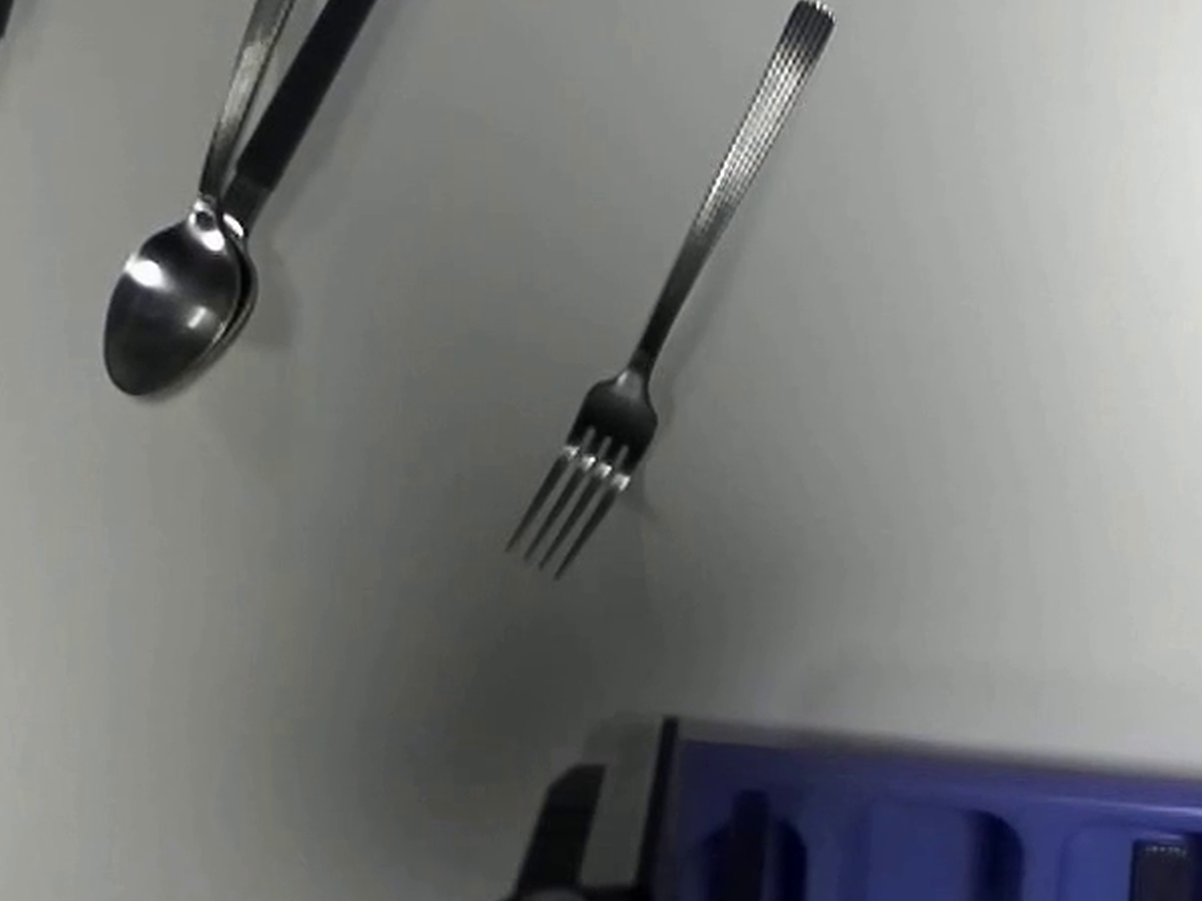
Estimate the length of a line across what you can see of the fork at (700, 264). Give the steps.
Actual span: about 20.2 cm
Endpoints: (539, 567), (832, 20)
Span in pixels = sqrt((832 - 539)^2 + (567 - 20)^2) = 621 px
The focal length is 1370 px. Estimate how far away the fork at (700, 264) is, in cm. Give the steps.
Distance from the camera = focal length * actual span / span in pixels = 1370 * 20.2 / 621 = 44.6 cm
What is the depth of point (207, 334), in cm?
46.5
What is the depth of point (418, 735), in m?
0.496
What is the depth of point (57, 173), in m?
0.478
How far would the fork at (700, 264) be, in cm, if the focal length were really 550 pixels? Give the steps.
Distance from the camera = focal length * actual span / span in pixels = 550 * 20.2 / 621 = 17.9 cm
